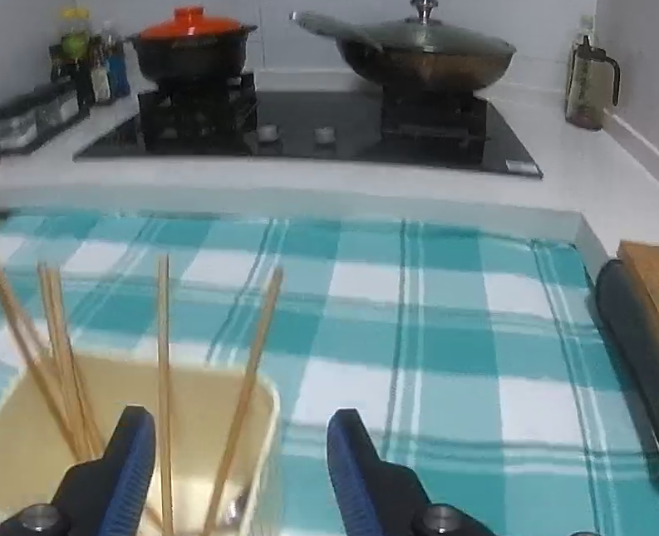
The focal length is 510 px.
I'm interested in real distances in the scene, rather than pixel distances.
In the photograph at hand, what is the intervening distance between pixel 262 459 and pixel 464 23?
1.077m

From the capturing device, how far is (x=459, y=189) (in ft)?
2.175

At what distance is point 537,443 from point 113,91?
1130mm

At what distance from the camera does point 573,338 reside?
19.55 inches

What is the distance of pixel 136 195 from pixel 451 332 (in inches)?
18.48

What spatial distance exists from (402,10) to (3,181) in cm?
88.5

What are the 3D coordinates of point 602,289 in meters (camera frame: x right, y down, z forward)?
(0.304, 0.021, 0.505)

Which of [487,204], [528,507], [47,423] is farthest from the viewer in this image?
[487,204]

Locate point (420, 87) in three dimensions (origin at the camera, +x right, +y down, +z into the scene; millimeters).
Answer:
(152, -282, 767)

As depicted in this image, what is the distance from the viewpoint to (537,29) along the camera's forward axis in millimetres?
1002

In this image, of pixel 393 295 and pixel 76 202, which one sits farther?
pixel 76 202

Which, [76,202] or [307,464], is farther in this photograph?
[76,202]

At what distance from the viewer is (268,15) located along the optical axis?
106.5 cm

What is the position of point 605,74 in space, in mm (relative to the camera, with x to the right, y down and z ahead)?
(580, -389, 884)

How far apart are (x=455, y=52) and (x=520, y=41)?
1.465 feet

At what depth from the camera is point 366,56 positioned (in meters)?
0.758

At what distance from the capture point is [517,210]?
2.075ft

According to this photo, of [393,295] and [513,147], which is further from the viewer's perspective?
[513,147]

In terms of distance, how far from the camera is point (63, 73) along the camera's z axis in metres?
0.988

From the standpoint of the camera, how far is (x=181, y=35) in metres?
0.782

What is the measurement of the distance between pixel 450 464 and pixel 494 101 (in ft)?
3.062

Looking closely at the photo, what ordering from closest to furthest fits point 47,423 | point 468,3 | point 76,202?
1. point 47,423
2. point 76,202
3. point 468,3

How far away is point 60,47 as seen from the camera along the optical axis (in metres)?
0.961
